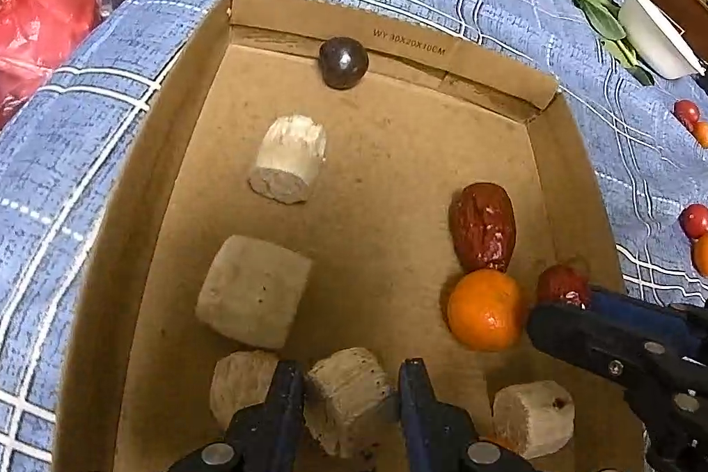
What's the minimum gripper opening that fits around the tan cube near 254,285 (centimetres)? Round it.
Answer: 3
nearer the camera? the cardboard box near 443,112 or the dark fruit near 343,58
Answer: dark fruit
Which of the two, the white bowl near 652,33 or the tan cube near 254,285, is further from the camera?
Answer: white bowl
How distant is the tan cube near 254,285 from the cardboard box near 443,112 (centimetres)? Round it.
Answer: 16
